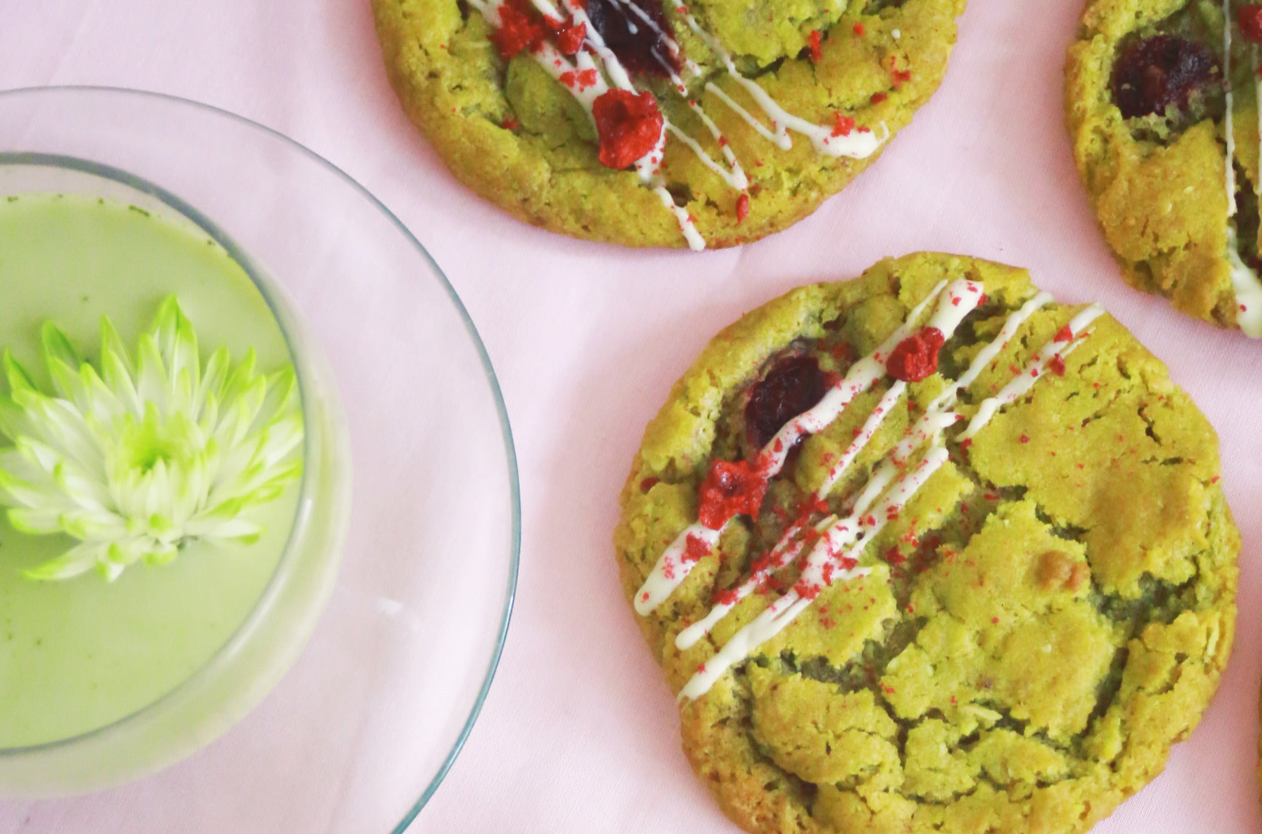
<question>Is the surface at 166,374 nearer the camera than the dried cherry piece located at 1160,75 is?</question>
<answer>Yes</answer>
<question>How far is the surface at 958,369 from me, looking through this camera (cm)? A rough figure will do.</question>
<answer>26 centimetres from the camera.</answer>
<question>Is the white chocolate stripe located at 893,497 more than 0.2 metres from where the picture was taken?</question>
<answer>Yes</answer>
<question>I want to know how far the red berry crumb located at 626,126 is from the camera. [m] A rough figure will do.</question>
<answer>Looks like 0.25 metres.</answer>
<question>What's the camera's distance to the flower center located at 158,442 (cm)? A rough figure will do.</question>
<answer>Around 19 centimetres.</answer>
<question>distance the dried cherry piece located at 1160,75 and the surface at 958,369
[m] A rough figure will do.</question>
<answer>Approximately 0.05 metres.</answer>
